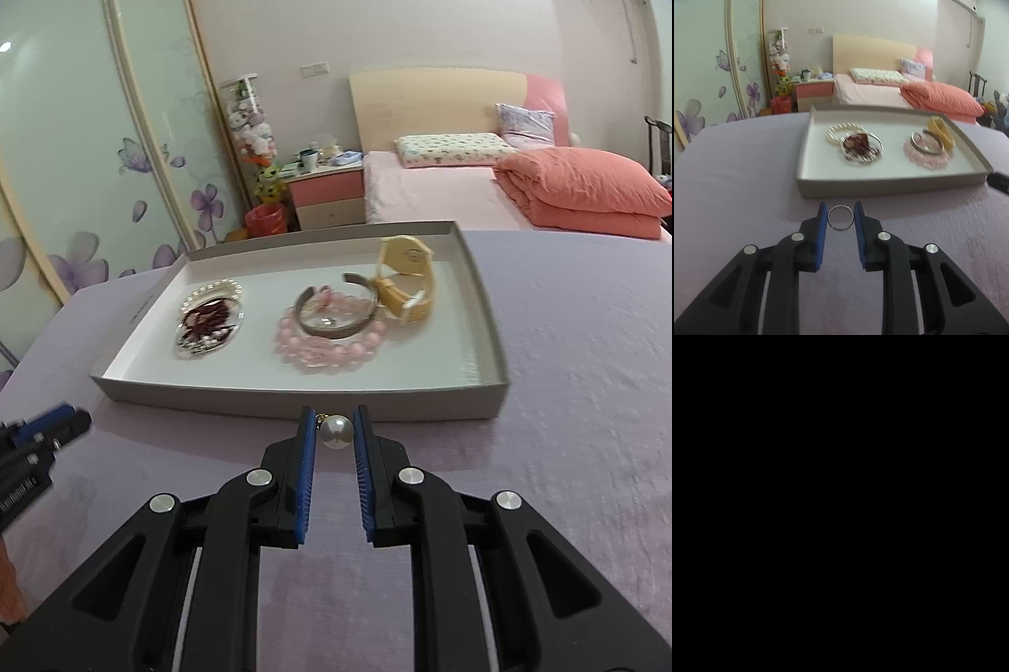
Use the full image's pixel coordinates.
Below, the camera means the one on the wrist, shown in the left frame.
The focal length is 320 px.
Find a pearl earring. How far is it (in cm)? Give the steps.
Position in the image: (336, 432)
Endpoints: (335, 414), (335, 449)
Size in the image = 449 - 414 = 35 px
Physical size ~ 1.4 cm
Distance = focal length * physical size / size in the image = 320 * 1.4 / 35 = 12.8 cm
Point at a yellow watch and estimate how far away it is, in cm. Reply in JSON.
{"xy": [405, 276], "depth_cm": 29.0}
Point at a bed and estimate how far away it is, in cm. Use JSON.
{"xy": [438, 202], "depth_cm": 112.7}
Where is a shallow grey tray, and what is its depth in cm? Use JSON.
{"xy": [242, 395], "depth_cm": 18.5}
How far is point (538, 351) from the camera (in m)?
0.200
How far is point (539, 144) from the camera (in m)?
1.385
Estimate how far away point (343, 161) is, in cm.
171.3
